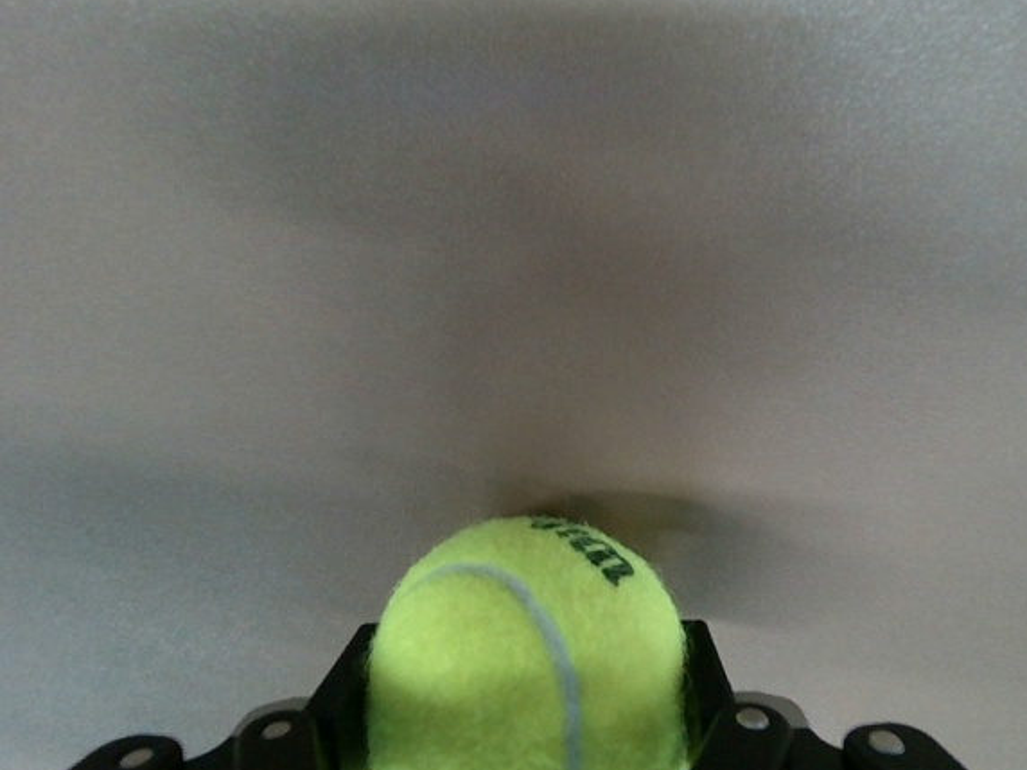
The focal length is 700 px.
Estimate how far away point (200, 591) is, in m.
0.185
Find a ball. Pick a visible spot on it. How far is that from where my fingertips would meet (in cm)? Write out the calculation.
Where the fingertips would meet: at (533, 650), depth ≈ 16.4 cm
Ball: at (528, 659), depth ≈ 11.5 cm
Ahead = object depth - fingertip depth = 11.5 - 16.4 = -4.9 cm
Right of the fingertips ≈ 0.2 cm
Down from the fingertips ≈ -1.6 cm
Total distance = √(ahead² + right² + down²) = √((-4.9)² + 0.2² + (-1.6)²) = 5.2 cm
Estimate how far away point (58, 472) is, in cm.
17.3
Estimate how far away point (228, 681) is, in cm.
20.0
